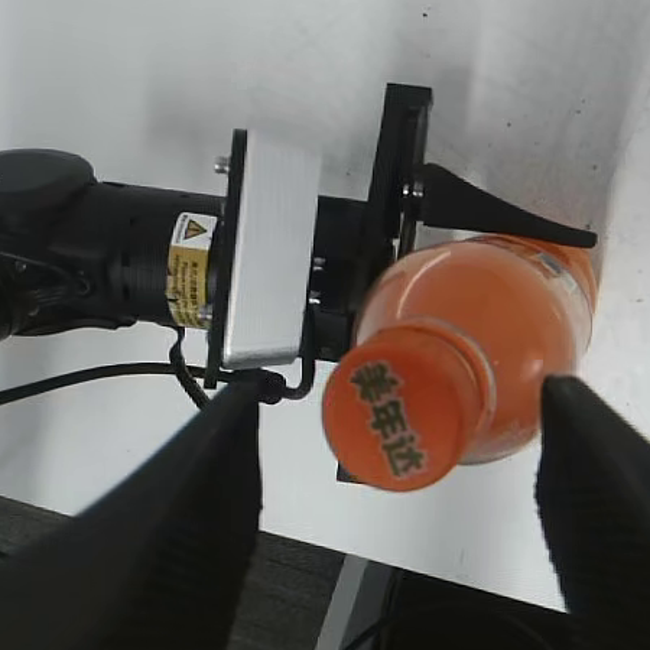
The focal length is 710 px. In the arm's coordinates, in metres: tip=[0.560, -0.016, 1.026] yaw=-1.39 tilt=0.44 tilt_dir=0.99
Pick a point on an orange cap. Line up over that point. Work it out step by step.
Orange cap: at (406, 399)
Spot straight below the gripper: (417, 418)
Gap right in the image ≈ -0.002 m
Gap up in the image ≈ 0.003 m
Image right, in the arm's axes = (cos(yaw), sin(yaw)) = (cos(-1.39), sin(-1.39)) = (0.180, -0.984)
Image up, in the arm's axes = (-sin(yaw), cos(yaw)) = (0.984, 0.180)
Move = gap right × image right + gap up × image up = -0.002 × (0.180, -0.984) + 0.003 × (0.984, 0.180) = (0.003, 0.003) m
Goal = tip + move = (0.560, -0.016) + (0.003, 0.003) = (0.563, -0.013) m
Distance to move = √(0.003² + 0.003²) = 0.004 m
Lined up to begin with (within 0.02 m)? 0.004 < 0.02, so yes
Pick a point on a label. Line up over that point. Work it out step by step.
Label: at (191, 241)
Spot straight below the gripper: (417, 418)
Gap right in the image ≈ -0.129 m
Gap up in the image ≈ 0.024 m
Image right, in the arm's axes = (cos(yaw), sin(yaw)) = (cos(-1.39), sin(-1.39)) = (0.180, -0.984)
Image up, in the arm's axes = (-sin(yaw), cos(yaw)) = (0.984, 0.180)
Move = gap right × image right + gap up × image up = -0.129 × (0.180, -0.984) + 0.024 × (0.984, 0.180) = (0.000, 0.131) m
Goal = tip + move = (0.560, -0.016) + (0.000, 0.131) = (0.560, 0.115) m
Distance to move = √(0.000² + 0.131²) = 0.131 m
Lined up to begin with (within 0.02 m)? 0.131 ≥ 0.02, so no
